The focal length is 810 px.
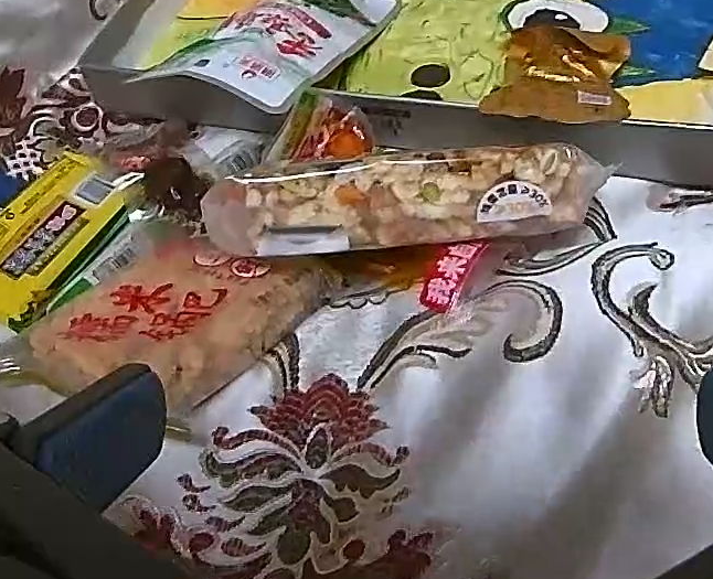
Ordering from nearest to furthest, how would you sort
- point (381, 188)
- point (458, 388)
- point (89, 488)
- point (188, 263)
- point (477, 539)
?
point (89, 488) < point (477, 539) < point (458, 388) < point (381, 188) < point (188, 263)

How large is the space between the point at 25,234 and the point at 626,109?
26.9 cm

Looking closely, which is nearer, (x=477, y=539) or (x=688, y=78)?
(x=477, y=539)

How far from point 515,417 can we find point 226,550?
0.330 ft

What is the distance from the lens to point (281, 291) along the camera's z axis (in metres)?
0.30

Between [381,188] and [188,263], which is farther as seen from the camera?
[188,263]

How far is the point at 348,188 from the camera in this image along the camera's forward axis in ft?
0.94

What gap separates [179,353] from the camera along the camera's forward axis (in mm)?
270

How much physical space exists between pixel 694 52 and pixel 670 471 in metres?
0.24

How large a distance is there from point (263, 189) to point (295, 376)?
2.62 inches

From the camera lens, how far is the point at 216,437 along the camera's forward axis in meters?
0.28

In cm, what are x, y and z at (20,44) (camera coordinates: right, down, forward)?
(-20.3, -13.9, 44.9)

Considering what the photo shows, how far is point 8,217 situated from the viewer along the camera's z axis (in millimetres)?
359

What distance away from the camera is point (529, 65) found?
0.39 metres

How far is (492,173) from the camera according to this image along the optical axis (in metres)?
0.29

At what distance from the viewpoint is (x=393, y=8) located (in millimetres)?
452

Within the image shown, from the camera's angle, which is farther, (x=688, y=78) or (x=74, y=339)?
(x=688, y=78)

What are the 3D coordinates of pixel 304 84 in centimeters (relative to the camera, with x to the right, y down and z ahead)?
(-2.4, -9.2, 36.7)

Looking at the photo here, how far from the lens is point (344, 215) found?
0.29 metres

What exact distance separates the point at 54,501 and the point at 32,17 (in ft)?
1.49

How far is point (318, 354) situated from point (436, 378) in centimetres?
4.7

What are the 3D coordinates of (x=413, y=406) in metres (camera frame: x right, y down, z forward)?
(0.018, 0.038, 0.268)

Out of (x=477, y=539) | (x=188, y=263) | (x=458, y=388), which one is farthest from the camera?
(x=188, y=263)
